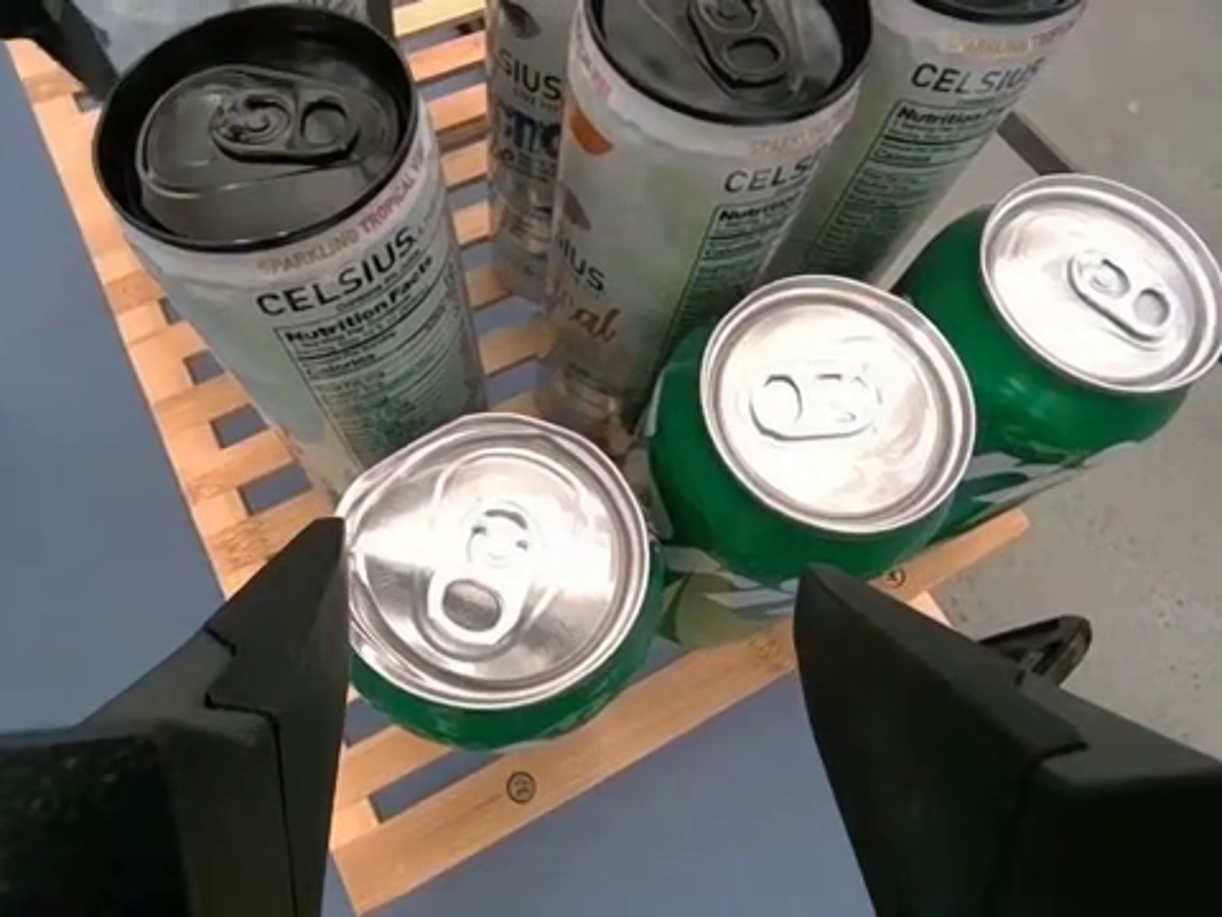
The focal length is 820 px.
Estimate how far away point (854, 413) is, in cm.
15.5
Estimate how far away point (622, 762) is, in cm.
25.1
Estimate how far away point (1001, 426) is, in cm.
17.1
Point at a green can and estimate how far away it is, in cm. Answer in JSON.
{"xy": [1070, 281], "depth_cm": 16.8}
